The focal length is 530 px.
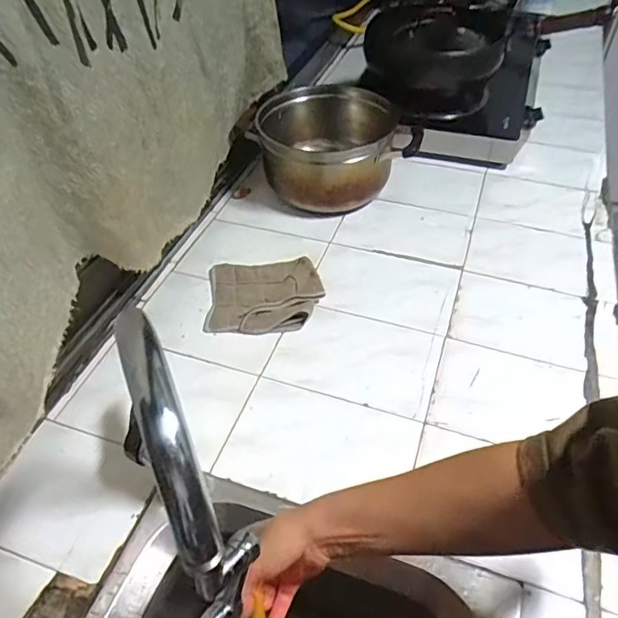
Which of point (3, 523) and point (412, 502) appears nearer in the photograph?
point (412, 502)

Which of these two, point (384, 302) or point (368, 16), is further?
point (368, 16)

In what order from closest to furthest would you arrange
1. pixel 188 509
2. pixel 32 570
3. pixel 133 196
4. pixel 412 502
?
pixel 188 509 < pixel 412 502 < pixel 32 570 < pixel 133 196

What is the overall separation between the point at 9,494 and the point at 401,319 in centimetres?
54.2

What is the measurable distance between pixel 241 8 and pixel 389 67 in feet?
1.241

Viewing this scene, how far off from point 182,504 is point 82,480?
381 mm

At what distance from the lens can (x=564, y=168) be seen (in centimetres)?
103.9

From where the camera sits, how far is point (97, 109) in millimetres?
584

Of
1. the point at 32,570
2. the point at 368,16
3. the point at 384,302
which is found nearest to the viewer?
the point at 32,570

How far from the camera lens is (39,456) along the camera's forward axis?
25.10 inches

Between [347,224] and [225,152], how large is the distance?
0.266 metres

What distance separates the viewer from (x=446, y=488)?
39.8 centimetres

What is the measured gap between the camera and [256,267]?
0.842 m

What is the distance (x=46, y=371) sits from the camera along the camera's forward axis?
63.4cm

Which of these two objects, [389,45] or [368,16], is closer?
[389,45]

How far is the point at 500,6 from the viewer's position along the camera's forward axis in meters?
1.281

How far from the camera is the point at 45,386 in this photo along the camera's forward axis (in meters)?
0.633

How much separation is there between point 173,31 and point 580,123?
866 millimetres

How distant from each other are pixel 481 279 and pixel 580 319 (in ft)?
0.491

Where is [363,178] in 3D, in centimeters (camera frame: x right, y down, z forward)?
(9.1, -21.5, 87.8)

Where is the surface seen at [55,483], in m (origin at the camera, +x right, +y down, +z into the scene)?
(-0.291, 0.201, 0.610)

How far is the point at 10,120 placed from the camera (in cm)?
53.9

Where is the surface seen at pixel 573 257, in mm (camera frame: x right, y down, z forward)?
(431, -85, 863)
